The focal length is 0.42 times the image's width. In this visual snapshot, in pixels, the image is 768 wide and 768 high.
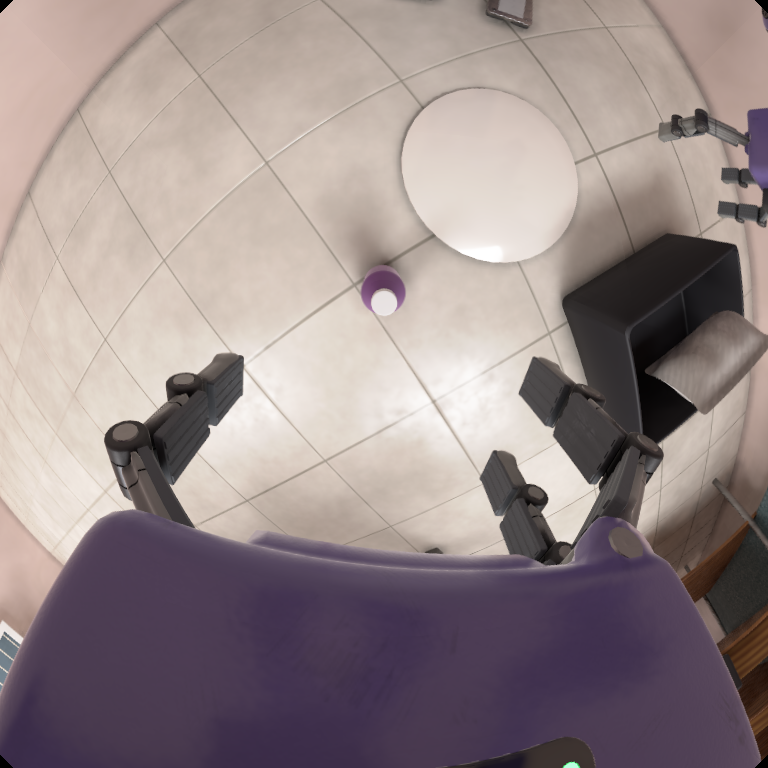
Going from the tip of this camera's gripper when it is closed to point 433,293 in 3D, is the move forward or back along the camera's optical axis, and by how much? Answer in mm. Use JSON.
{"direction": "forward", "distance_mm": 448}

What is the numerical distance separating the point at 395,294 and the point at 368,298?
4.1cm

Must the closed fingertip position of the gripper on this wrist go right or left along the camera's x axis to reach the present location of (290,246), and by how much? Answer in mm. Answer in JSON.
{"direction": "left", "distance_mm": 174}

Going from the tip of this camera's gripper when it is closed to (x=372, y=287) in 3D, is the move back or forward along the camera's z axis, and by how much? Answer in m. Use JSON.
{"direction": "forward", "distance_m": 0.296}

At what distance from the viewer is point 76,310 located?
22.30 inches

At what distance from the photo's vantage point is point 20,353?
23.65 inches

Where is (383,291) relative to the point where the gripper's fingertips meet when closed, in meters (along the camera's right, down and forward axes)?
(0.001, -0.125, 0.251)

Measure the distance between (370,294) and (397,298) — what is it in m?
0.039

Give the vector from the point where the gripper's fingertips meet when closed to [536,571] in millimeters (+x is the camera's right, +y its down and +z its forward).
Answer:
(21, 16, -114)

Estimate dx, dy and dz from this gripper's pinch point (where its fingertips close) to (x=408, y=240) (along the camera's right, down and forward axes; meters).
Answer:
(0.047, -0.272, 0.404)

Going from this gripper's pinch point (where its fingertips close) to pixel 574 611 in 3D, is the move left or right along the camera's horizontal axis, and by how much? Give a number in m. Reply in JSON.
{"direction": "right", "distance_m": 0.024}

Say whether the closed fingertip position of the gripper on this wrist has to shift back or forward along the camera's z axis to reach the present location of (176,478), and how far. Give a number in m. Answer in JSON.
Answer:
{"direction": "back", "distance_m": 0.062}

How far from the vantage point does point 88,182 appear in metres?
0.429

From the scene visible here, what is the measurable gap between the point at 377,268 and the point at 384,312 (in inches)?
5.57

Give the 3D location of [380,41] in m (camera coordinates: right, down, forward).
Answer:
(-0.007, -0.655, 0.363)

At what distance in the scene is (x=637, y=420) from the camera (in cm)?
48.1

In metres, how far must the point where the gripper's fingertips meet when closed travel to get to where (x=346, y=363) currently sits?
0.516

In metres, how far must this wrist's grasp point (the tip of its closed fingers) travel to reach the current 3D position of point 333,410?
0.568

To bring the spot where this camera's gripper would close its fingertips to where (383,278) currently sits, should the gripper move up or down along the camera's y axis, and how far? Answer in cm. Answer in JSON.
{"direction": "up", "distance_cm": 16.0}

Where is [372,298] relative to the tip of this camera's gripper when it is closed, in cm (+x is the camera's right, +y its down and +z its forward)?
(-1.3, -11.7, 25.5)
